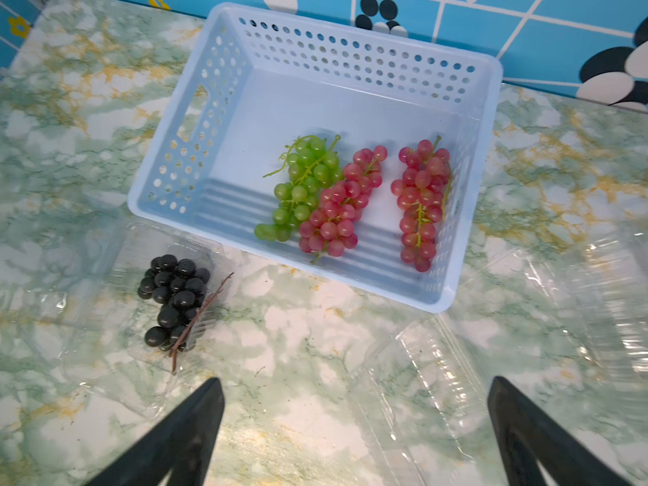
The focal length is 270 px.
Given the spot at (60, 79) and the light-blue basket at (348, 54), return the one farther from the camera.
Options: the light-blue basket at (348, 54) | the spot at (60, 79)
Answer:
the spot at (60, 79)
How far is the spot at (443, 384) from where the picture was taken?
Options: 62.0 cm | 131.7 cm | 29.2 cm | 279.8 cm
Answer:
29.2 cm
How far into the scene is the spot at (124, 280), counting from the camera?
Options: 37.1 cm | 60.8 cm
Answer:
37.1 cm
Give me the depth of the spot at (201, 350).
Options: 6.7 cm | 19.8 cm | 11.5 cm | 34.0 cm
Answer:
34.0 cm
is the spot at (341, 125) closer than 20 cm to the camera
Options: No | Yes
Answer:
No
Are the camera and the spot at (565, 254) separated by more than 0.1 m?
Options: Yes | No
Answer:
Yes
